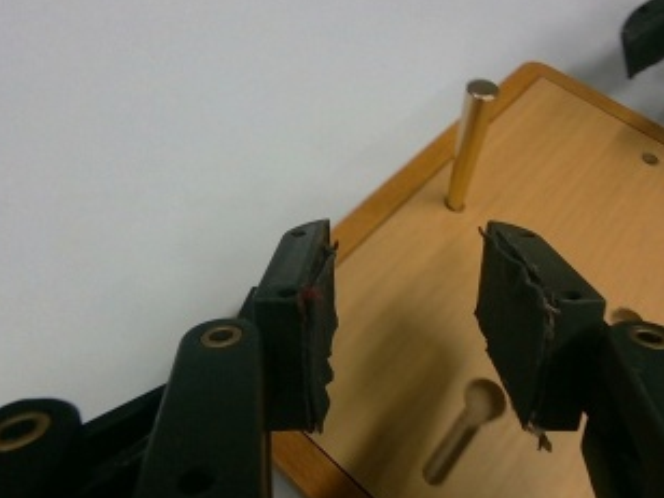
dist the board at [600, 246] to the point at [570, 298]	3.1 inches
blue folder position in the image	no blue folder in view
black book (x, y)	can't see any black book
range to the point at [544, 326]	2.7 inches
distance from camera to the point at [512, 292]	3.1 inches
